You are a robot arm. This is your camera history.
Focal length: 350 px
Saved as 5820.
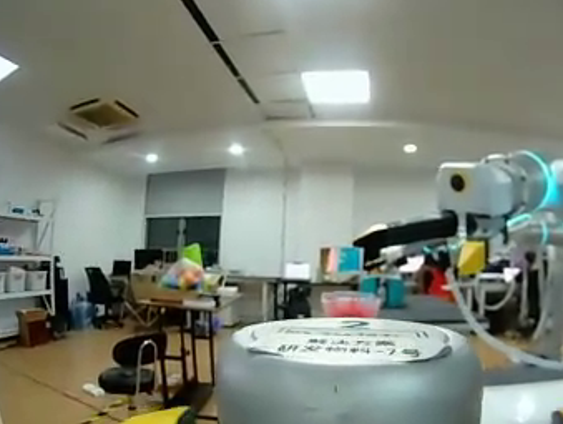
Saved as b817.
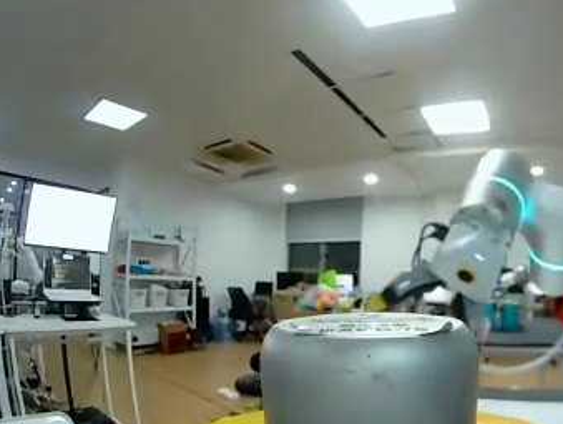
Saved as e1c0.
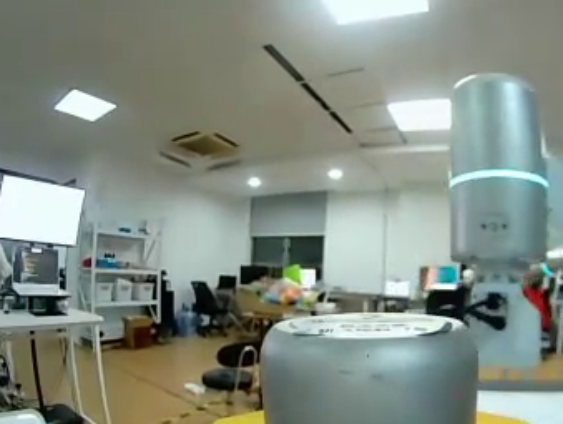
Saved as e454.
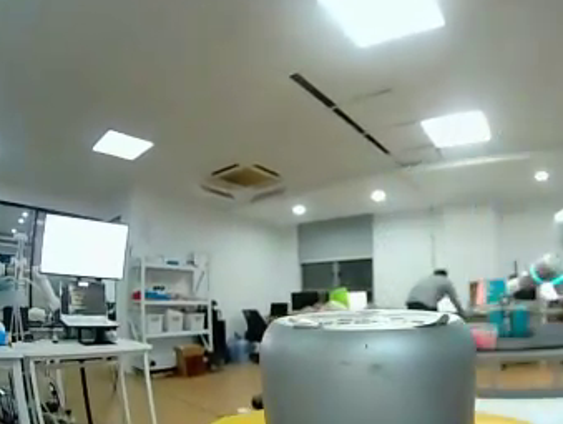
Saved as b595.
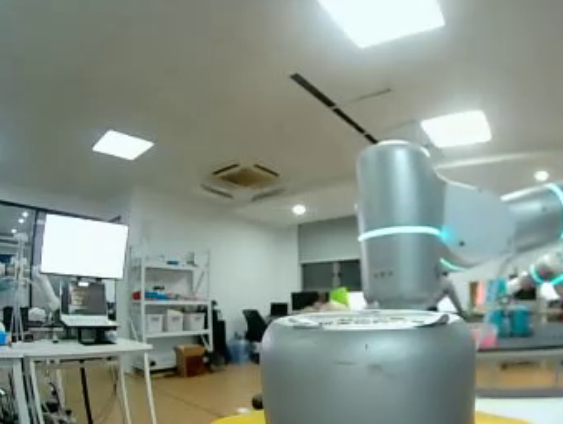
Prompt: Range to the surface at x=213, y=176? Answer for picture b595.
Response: That's 4.67 meters.

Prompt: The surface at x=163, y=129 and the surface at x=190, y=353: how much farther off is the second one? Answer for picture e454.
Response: Estimated 0.90 meters.

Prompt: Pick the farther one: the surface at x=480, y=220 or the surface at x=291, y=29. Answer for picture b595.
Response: That's the surface at x=291, y=29.

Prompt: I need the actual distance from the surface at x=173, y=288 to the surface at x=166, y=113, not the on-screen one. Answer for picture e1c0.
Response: Estimated: 2.75 meters.

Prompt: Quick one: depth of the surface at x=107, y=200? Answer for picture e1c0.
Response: Roughly 4.56 meters from the viewpoint.

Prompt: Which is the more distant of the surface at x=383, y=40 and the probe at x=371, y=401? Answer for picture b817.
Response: Probably the surface at x=383, y=40.

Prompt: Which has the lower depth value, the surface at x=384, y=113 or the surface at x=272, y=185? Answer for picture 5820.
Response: The surface at x=384, y=113 sits closer.

